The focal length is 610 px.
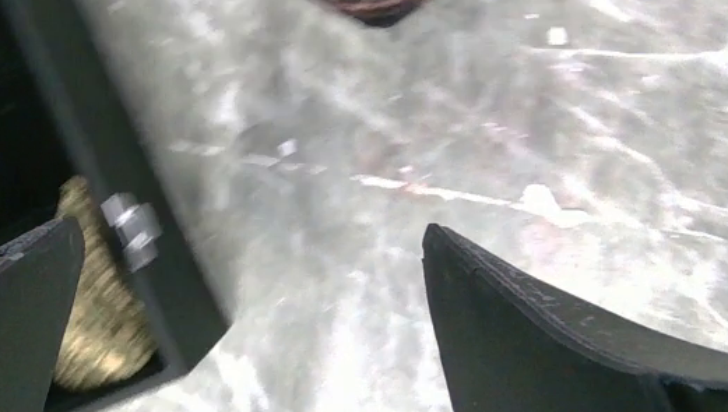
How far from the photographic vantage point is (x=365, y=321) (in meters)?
0.315

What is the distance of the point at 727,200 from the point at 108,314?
0.943 ft

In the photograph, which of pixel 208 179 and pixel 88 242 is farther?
pixel 208 179

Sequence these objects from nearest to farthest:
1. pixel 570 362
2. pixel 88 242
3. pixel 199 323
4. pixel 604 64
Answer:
pixel 570 362 → pixel 88 242 → pixel 199 323 → pixel 604 64

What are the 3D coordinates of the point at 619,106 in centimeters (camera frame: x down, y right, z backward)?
(-4.8, 12.1, -30.6)

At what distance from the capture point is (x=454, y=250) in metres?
0.129

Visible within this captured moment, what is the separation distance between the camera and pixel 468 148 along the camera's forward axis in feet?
1.012

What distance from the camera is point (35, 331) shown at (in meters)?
0.114

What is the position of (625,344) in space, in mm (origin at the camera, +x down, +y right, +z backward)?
(18, 33, -85)

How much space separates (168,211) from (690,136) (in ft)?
0.839

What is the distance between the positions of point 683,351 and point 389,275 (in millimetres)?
230

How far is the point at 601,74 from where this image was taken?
1.000ft

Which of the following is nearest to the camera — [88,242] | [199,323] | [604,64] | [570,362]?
[570,362]

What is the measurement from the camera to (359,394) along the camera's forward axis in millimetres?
318

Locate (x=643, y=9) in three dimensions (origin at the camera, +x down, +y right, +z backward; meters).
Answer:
(-0.094, 0.131, -0.302)

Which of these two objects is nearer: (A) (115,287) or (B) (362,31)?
(A) (115,287)

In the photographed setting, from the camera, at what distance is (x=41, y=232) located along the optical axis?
12.3 centimetres

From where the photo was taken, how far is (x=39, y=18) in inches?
9.56

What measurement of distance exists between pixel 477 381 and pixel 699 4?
26.3 centimetres

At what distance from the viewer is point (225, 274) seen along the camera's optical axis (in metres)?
0.315

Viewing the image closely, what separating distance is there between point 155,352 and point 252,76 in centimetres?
14.6

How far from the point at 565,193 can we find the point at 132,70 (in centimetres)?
23.1
